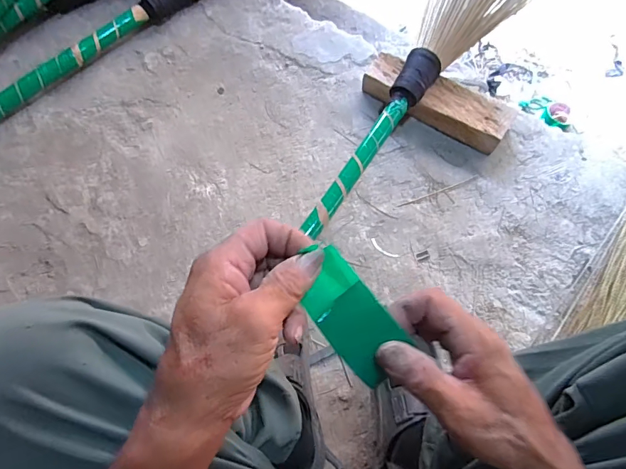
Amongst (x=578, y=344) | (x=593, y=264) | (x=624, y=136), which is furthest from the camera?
(x=624, y=136)

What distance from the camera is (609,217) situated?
0.789 metres

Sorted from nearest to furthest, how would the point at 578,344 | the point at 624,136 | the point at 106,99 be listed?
1. the point at 578,344
2. the point at 106,99
3. the point at 624,136

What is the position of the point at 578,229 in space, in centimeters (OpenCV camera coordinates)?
(50.8, -1.0, 78.3)

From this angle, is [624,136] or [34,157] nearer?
[34,157]

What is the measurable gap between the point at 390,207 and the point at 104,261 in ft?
1.838

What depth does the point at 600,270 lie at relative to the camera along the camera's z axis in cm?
74.6

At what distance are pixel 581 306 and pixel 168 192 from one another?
80.9cm

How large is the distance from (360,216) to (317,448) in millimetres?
414

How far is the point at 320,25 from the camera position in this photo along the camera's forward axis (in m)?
0.993

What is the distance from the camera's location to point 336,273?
281 millimetres

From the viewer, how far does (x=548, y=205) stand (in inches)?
31.59

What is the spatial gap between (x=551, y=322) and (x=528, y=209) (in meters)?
0.220

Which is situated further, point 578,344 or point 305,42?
point 305,42

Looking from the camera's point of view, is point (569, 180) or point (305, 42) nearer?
point (569, 180)

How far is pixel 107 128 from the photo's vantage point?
89.8cm

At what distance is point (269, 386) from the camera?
1.613 ft

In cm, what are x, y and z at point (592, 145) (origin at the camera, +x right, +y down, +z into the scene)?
(86.8, -27.7, 127.0)

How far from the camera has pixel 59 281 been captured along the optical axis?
766 mm

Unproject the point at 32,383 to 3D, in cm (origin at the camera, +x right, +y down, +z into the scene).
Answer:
(-17.2, 9.1, 25.1)

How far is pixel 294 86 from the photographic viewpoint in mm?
930

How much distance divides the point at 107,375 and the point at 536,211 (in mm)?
789

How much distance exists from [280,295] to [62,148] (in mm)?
853
